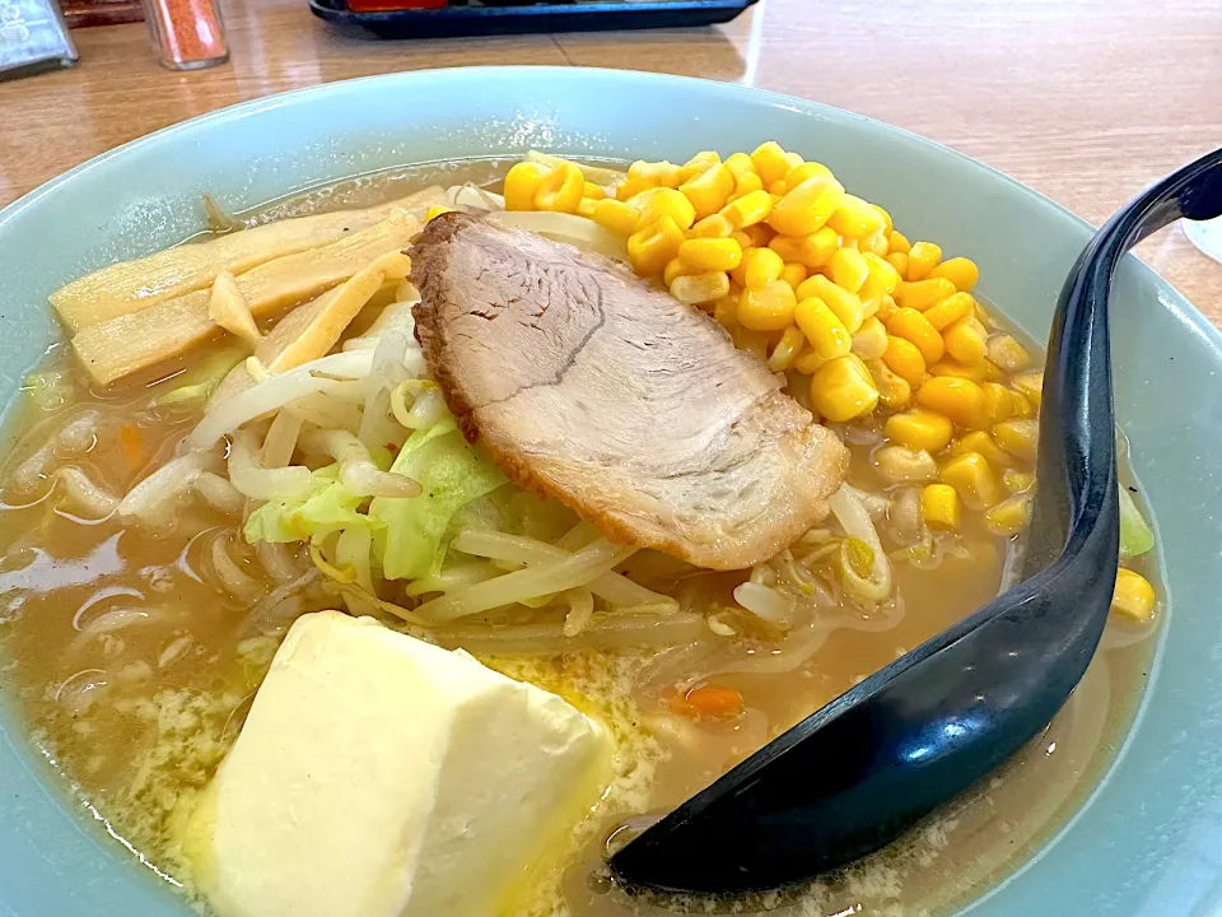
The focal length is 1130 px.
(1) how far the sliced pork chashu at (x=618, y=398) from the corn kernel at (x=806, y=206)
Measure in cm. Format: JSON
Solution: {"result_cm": 4}
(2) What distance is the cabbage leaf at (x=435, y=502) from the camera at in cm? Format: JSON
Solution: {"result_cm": 14}
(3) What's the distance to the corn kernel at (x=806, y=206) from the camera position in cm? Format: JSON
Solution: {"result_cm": 17}
